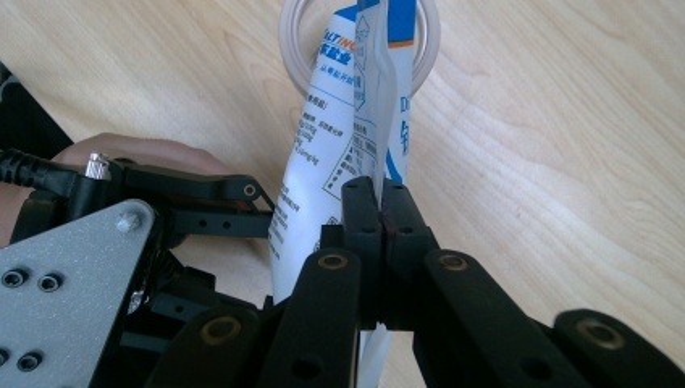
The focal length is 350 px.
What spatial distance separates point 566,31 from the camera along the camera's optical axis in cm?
26.3

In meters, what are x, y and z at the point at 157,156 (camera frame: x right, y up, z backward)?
(-0.098, 0.020, -0.187)

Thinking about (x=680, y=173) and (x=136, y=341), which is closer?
(x=136, y=341)

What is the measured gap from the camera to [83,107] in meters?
0.262

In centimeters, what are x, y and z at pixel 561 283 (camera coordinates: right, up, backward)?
(16.7, -6.8, -26.5)

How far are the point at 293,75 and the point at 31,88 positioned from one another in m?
0.230

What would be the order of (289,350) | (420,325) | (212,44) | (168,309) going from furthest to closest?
(212,44) > (168,309) > (420,325) > (289,350)

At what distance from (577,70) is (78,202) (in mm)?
320

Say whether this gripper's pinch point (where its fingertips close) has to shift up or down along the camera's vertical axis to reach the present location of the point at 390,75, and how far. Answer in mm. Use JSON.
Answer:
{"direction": "up", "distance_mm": 37}

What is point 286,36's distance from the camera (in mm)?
169

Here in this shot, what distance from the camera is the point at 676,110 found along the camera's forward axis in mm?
265

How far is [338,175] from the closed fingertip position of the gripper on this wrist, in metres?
0.016

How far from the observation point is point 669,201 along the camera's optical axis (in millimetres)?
266

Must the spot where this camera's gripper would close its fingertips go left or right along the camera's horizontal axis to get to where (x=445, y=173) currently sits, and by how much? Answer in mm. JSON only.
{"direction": "right", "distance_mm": 69}

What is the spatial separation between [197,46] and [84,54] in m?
0.086

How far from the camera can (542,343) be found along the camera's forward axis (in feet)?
0.169

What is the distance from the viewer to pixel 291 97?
0.860 feet

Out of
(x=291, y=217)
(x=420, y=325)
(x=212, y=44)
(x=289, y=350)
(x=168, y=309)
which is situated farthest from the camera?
(x=212, y=44)

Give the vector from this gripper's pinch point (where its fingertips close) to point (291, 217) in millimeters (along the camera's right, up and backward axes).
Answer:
(-27, -2, -15)

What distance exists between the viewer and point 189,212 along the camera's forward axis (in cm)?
14.8

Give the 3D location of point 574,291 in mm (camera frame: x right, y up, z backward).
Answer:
(177, -75, -265)

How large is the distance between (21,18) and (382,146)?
1.062ft

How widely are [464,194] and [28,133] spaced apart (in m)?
0.342

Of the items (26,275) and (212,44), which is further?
(212,44)

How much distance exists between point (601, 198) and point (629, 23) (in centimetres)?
13.3

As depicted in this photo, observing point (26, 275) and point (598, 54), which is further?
point (598, 54)

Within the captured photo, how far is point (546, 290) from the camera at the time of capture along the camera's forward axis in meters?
0.265
